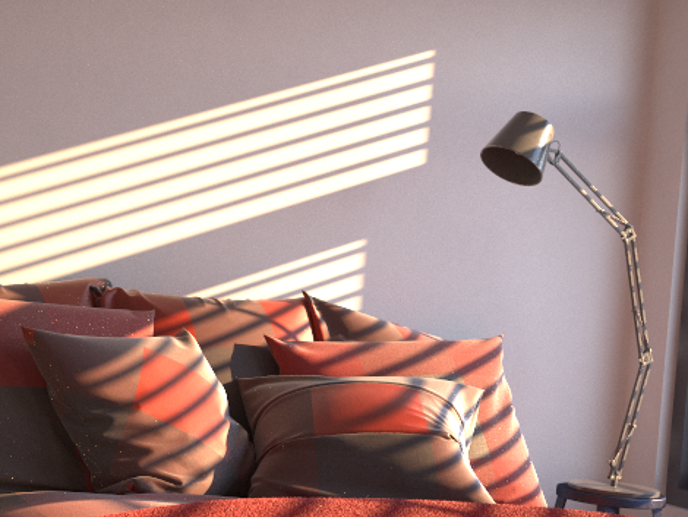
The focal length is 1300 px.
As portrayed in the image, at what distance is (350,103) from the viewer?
13.9ft

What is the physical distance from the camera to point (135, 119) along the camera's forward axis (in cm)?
392

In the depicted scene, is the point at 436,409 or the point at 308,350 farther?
the point at 308,350

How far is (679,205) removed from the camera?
4577 millimetres

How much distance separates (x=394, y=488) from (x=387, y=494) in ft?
0.07

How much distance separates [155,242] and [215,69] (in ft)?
1.87

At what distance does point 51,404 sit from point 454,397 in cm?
106

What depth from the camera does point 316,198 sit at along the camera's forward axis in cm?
419

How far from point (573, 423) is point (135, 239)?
1.72 m

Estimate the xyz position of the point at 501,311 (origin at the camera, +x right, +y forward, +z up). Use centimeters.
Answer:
(53, 449, -18)

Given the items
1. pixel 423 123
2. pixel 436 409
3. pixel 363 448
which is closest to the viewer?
pixel 363 448

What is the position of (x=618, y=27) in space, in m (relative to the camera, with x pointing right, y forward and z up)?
(0.95, 4.70, 0.80)

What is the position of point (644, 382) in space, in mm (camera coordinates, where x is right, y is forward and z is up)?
(958, 4270, -402)

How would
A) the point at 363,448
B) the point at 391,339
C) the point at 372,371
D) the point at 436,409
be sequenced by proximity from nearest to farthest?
the point at 363,448, the point at 436,409, the point at 372,371, the point at 391,339

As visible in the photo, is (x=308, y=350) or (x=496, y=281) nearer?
(x=308, y=350)

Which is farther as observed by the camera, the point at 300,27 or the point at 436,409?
the point at 300,27

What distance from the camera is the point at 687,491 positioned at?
4469mm

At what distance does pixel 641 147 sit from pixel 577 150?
0.27 metres

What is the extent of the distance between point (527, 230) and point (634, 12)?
876 mm

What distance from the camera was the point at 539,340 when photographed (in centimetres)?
456

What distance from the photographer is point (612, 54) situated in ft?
15.4

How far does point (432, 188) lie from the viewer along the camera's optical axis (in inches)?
172

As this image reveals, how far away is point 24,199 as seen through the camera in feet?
12.4
